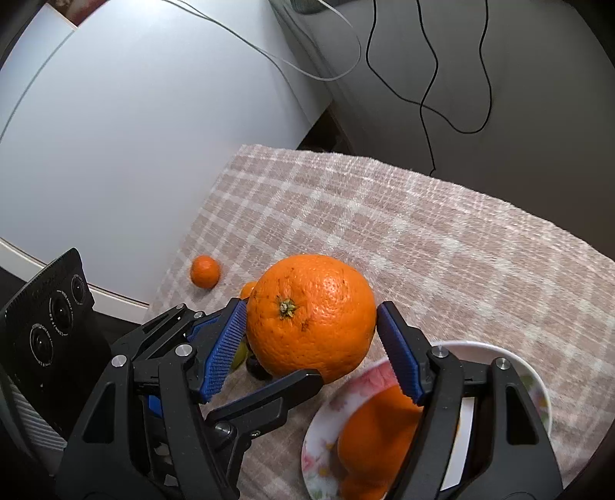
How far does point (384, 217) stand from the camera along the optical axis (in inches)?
8.09

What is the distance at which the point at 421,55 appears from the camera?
26.6 centimetres

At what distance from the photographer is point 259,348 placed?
107 millimetres

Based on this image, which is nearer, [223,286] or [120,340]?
[120,340]

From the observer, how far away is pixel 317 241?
0.753ft

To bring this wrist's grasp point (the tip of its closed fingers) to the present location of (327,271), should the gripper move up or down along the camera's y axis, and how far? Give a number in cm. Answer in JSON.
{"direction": "up", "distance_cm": 2.3}

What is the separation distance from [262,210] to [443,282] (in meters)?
0.213

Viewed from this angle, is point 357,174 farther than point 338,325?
Yes

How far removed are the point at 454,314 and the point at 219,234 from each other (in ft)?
0.952

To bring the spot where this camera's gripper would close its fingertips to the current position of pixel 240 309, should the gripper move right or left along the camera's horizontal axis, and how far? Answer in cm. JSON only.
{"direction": "left", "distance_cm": 3.5}

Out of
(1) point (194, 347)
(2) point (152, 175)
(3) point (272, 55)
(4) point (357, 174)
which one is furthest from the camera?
(3) point (272, 55)

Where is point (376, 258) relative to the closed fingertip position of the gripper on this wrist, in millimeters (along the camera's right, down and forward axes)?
(56, -23, 66)

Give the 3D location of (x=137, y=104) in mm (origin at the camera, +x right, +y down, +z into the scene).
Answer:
(-255, -206, 237)

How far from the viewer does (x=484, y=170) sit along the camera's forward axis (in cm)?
41.0

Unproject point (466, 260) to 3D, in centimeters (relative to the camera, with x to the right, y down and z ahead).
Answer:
(12.5, 1.4, 15.7)

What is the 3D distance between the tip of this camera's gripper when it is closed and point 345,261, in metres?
0.087

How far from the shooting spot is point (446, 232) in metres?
0.173

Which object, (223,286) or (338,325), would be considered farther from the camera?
(223,286)

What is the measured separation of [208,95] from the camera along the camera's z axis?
31.9 cm

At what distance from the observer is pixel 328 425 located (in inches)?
5.07

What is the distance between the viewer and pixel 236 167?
0.355 metres

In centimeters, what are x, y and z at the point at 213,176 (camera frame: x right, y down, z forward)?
(-17.2, -11.8, 38.9)

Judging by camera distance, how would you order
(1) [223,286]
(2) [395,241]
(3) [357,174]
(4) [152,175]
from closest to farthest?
1. (2) [395,241]
2. (3) [357,174]
3. (1) [223,286]
4. (4) [152,175]

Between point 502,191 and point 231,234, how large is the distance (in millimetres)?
587

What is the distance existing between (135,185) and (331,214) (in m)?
0.304

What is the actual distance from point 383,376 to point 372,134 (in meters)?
0.577

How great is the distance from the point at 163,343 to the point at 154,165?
0.300 metres
